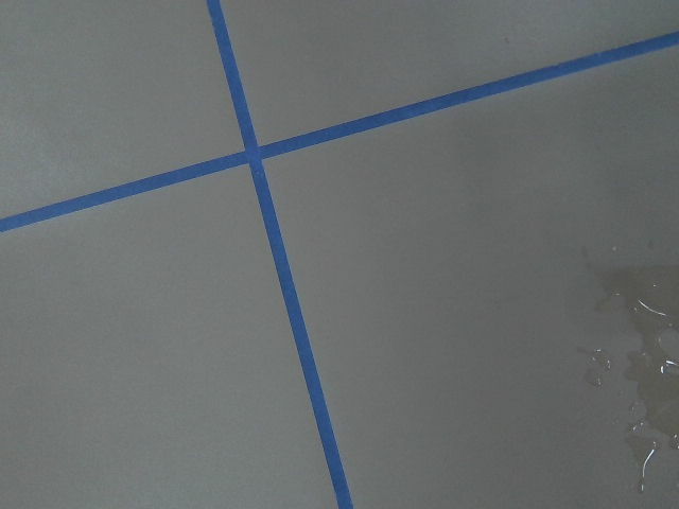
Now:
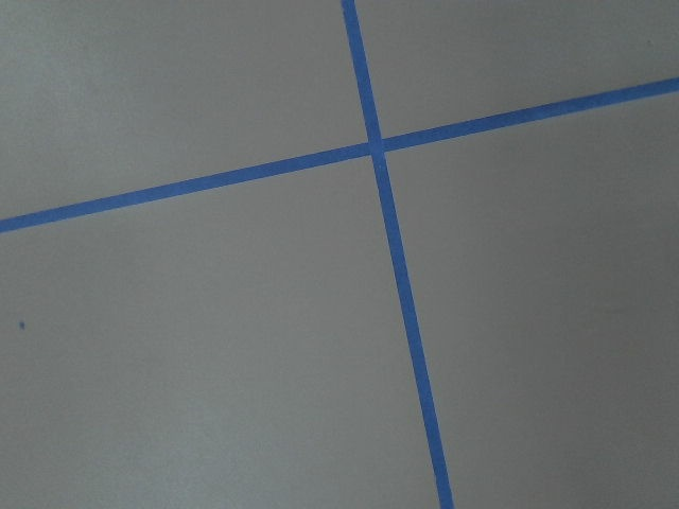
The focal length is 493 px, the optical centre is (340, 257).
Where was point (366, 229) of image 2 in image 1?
[248, 236]
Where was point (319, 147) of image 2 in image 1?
[198, 159]
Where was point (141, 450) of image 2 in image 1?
[26, 485]
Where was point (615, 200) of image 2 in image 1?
[490, 191]
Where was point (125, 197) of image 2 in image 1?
[7, 221]
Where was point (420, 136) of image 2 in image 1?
[295, 141]
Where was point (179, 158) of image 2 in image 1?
[60, 178]
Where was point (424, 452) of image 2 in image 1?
[322, 464]
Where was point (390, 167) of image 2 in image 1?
[268, 173]
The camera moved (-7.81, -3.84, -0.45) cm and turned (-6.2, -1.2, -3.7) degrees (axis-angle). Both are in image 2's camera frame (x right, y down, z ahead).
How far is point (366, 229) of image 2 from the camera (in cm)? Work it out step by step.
Match in image 1: (248, 236)
Lens distortion: small
Corrected for the turn = (248, 236) rotated by (6.2, 1.2, 3.7) degrees = (261, 177)
Shift in x = 261 - 366 = -105 px
Pixels from centre = 261 - 340 = -79 px
Depth = (focal length * move right - pixels from centre * move ahead) / shift = (493 * (-7.81) - (-79) * (-0.45)) / (-105) = (-3850.33 - 35.55) / (-105) = -3885.88 / (-105) = 37.0 cm
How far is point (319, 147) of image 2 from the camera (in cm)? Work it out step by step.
Match in image 1: (198, 159)
Lens distortion: small
Corrected for the turn = (198, 159) rotated by (6.2, 1.2, 3.7) degrees = (214, 94)
Shift in x = 214 - 319 = -105 px
Pixels from centre = 214 - 340 = -126 px
Depth = (focal length * move right - pixels from centre * move ahead) / shift = (493 * (-7.81) - (-126) * (-0.45)) / (-105) = (-3850.33 - 56.7) / (-105) = -3907.03 / (-105) = 37.2 cm
